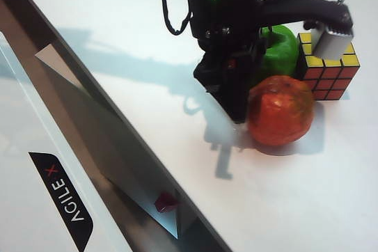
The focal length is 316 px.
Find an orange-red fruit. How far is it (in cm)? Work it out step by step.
Pixel: (280, 110)
Edge pixels: (278, 146), (283, 75)
Apparent size = √((283 - 278)² + (146 - 75)²) = 71 px
Actual size ≈ 7.6 cm
Depth = focal length × actual size / apparent size = 316 × 7.6 / 71 = 33.8 cm
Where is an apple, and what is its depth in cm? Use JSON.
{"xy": [278, 48], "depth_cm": 35.5}
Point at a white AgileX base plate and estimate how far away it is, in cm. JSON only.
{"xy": [17, 199], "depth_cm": 36.3}
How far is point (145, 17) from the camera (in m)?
0.497
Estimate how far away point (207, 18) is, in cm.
26.8
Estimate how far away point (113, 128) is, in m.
0.669
